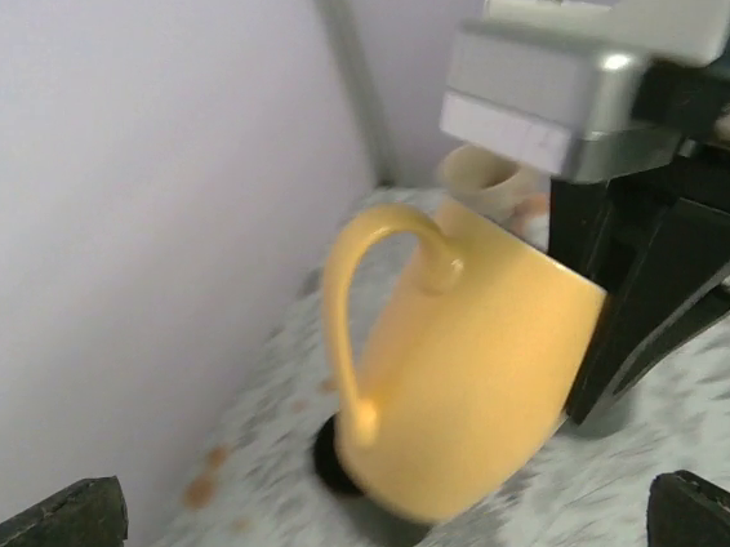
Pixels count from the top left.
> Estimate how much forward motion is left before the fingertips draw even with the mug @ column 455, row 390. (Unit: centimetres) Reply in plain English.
Approximately 7.5 centimetres.
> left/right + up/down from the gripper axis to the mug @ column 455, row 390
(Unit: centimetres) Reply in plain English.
It's 2.3 centimetres right and 2.7 centimetres down.
